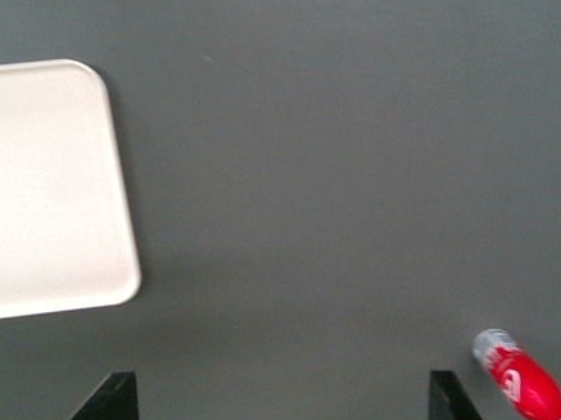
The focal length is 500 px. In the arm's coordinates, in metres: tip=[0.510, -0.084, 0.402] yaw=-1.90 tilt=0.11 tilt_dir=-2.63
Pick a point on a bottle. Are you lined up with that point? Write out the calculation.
Bottle: at (529, 388)
Spot straight below the gripper: (270, 183)
Gap right in the image ≈ 0.257 m
Gap up in the image ≈ -0.204 m
Image right, in the arm's axes = (cos(yaw), sin(yaw)) = (cos(-1.90), sin(-1.90)) = (-0.323, -0.946)
Image up, in the arm's axes = (-sin(yaw), cos(yaw)) = (0.946, -0.323)
Move = gap right × image right + gap up × image up = 0.257 × (-0.323, -0.946) + (-0.204) × (0.946, -0.323) = (-0.276, -0.177) m
Goal = tip + move = (0.510, -0.084) + (-0.276, -0.177) = (0.234, -0.261) m
Distance to move = √((-0.276)² + (-0.177)²) = 0.328 m
Lined up (within 0.02 m)? 0.328 ≥ 0.02, so no
